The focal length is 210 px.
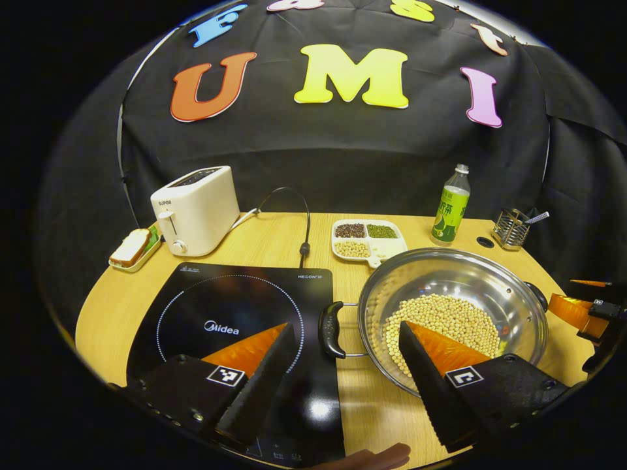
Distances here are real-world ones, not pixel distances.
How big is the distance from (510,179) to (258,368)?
2.698ft

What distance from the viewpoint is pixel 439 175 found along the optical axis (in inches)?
21.59

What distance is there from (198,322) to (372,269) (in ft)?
0.935

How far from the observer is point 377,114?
49.0cm

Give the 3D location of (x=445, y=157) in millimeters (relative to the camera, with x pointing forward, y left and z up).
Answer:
(514, -396, 282)

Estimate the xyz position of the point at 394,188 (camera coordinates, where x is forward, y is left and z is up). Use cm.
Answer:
(60.8, -24.9, 16.8)

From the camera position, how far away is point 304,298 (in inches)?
9.68

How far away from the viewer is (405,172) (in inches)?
22.56

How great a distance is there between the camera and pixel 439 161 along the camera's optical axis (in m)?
0.526

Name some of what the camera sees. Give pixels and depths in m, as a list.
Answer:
- steel pot (452, 307): 0.232 m
- induction cooktop (230, 313): 0.225 m

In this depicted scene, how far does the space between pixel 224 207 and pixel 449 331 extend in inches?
20.06

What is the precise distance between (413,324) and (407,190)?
22.76 inches

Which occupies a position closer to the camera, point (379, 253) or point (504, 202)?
point (379, 253)

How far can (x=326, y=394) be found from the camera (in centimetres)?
12.6

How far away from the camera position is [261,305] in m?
0.238

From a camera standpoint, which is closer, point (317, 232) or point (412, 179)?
point (317, 232)

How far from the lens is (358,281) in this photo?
1.043 ft

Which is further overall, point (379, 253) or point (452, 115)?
point (452, 115)
